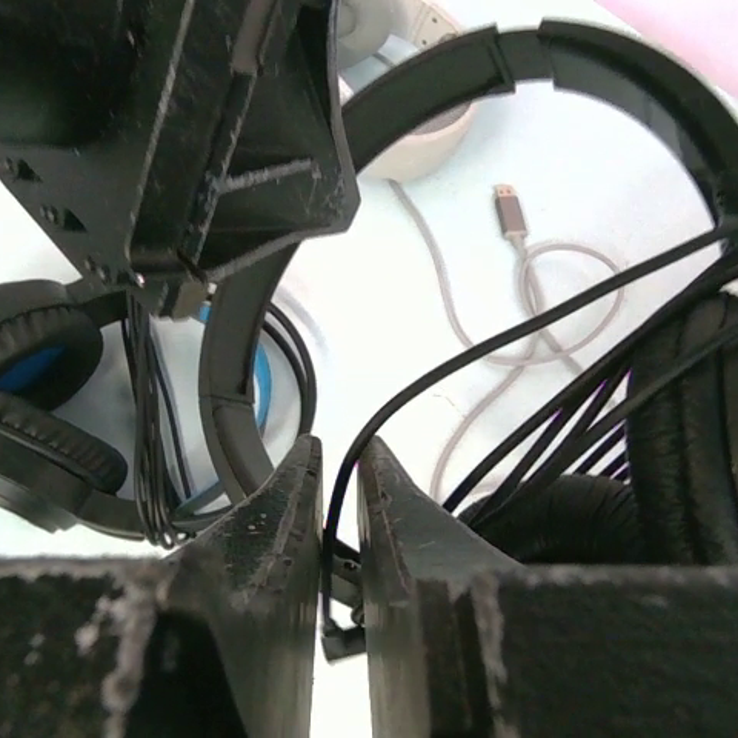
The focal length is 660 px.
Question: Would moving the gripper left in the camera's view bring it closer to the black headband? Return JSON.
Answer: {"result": "no"}

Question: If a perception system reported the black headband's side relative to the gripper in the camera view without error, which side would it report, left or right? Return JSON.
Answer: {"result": "right"}

